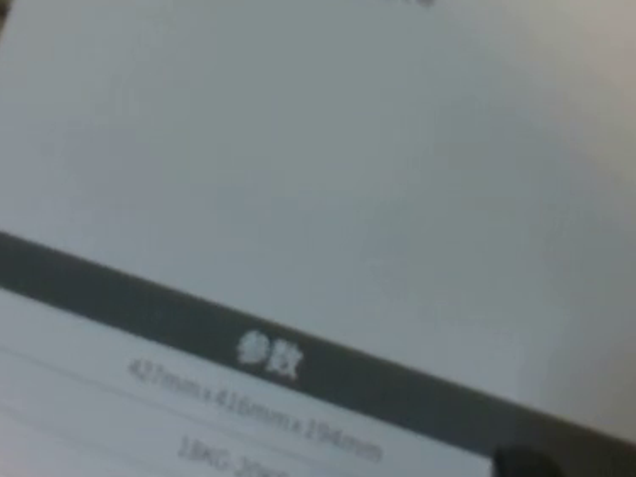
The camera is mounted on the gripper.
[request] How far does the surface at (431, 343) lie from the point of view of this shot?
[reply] 5.6 in
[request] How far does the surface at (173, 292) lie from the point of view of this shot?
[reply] 6.1 in
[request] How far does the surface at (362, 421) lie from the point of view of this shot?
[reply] 5.7 in
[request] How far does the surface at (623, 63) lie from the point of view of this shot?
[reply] 5.5 in
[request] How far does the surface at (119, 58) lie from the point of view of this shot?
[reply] 6.5 in
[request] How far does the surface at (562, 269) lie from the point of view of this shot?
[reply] 5.5 in
